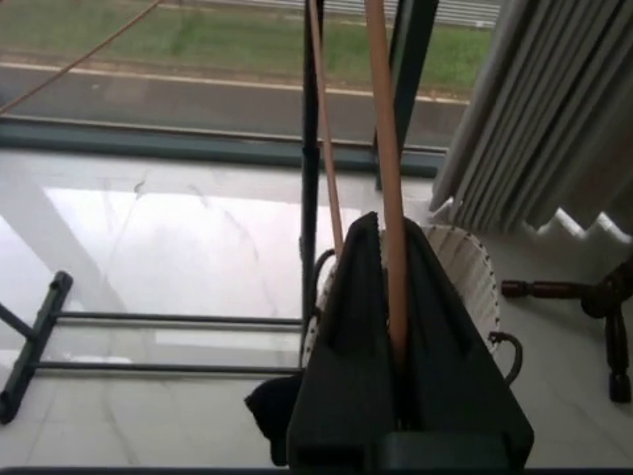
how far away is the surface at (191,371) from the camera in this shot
115.4 cm
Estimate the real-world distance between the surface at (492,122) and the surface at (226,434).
107.1 cm
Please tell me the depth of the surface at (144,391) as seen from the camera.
113.7 cm
